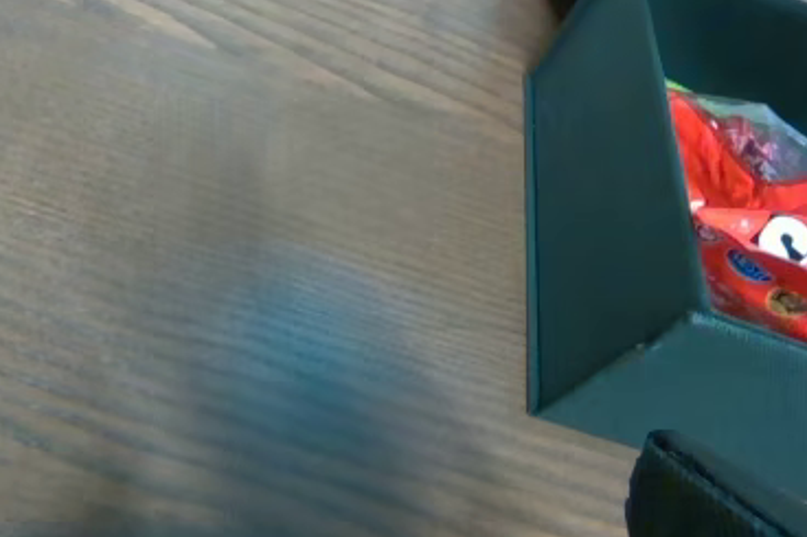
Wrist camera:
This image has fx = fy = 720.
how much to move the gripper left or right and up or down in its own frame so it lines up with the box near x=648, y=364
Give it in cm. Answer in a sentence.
The gripper should go 9.9 centimeters to the right and 5.4 centimeters down.
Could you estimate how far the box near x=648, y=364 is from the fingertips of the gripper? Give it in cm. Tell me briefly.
Close to 14.6 centimeters.
